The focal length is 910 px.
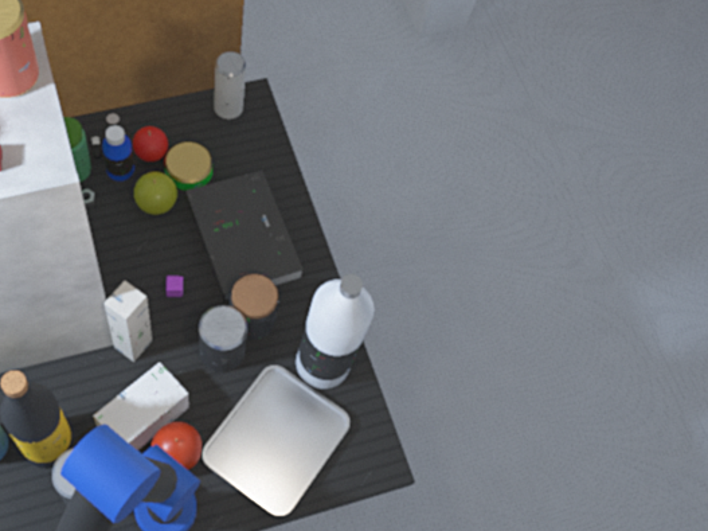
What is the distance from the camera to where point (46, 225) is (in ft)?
3.49

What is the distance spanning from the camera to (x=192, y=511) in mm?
1328

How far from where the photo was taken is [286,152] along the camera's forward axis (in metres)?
1.67

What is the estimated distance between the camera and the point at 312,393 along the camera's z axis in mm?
1462

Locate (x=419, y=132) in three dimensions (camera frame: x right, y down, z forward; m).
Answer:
(0.196, -0.398, 2.758)

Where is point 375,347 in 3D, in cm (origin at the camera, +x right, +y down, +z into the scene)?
(5.7, 21.8, 243.0)

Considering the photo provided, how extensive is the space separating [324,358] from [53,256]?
435mm

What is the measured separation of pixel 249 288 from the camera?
1.43 metres

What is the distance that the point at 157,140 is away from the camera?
5.171ft

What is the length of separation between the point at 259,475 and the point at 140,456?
503mm

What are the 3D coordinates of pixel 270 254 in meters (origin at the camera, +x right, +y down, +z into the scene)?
(-0.141, -0.018, 1.535)

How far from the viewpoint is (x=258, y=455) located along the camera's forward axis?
1.41 metres

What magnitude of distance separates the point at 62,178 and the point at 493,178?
1880 millimetres

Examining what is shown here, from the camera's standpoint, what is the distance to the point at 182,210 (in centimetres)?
158.3

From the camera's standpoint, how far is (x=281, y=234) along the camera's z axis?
1.55 metres
